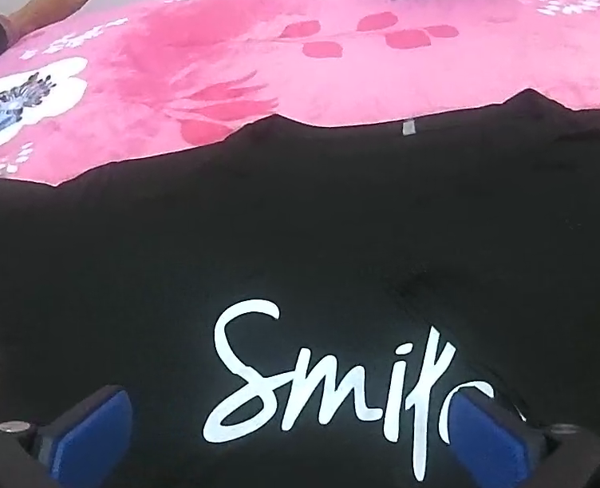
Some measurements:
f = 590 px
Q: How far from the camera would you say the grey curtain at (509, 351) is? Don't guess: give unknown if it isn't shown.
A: unknown
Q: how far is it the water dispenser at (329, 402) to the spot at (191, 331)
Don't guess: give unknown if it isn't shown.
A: unknown
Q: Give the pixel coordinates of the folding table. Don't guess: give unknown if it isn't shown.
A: unknown
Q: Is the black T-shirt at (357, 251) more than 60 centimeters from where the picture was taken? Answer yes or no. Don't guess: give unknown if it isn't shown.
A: no
